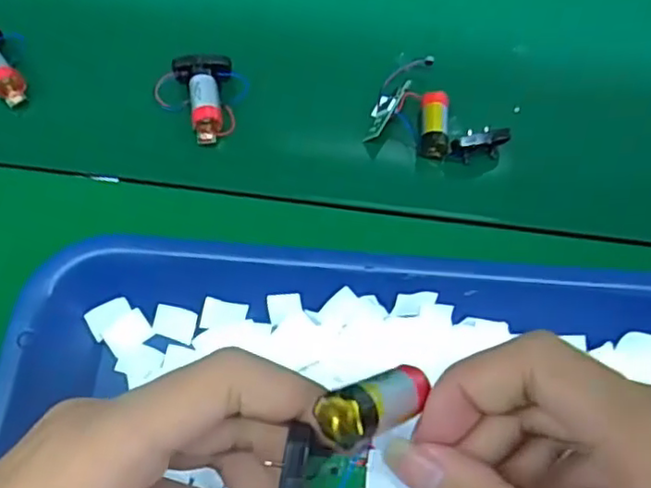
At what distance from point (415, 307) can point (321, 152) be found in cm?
36.1

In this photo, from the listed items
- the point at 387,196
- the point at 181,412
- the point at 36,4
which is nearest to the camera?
the point at 181,412

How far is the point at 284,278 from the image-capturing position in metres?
0.293

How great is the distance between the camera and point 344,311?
29.9 centimetres

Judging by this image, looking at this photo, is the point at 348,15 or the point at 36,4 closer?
the point at 36,4

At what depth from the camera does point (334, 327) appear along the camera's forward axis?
0.297 metres

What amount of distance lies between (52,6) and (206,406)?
0.465 m

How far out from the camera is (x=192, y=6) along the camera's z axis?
0.583m

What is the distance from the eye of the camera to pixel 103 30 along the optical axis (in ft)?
1.797

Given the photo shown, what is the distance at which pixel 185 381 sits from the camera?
163 millimetres

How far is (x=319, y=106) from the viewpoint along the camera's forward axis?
0.626m

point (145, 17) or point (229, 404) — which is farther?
point (145, 17)

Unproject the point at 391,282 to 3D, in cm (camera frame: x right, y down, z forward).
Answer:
(3.0, 1.7, 28.7)

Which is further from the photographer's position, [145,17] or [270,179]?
[270,179]

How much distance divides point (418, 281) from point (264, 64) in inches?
15.41

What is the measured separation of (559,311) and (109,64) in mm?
435

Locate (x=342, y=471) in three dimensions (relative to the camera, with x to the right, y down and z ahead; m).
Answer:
(0.005, 0.066, 0.182)

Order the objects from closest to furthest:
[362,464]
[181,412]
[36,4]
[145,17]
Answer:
[181,412], [362,464], [36,4], [145,17]

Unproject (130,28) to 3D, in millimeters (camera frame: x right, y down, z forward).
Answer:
(-170, -188, 562)

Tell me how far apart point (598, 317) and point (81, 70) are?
0.452m

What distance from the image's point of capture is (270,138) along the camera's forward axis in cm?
62.8

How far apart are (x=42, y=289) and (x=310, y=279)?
11.6cm

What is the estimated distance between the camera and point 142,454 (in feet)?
0.501
